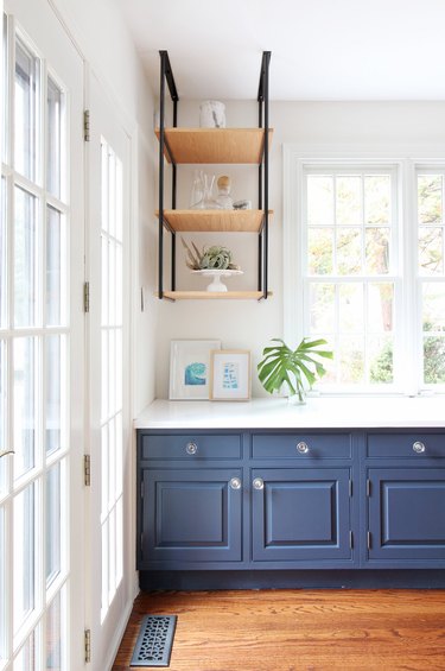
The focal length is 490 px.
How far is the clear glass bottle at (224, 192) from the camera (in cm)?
263.9
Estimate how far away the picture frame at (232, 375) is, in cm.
282.4
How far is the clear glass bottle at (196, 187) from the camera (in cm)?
258.0
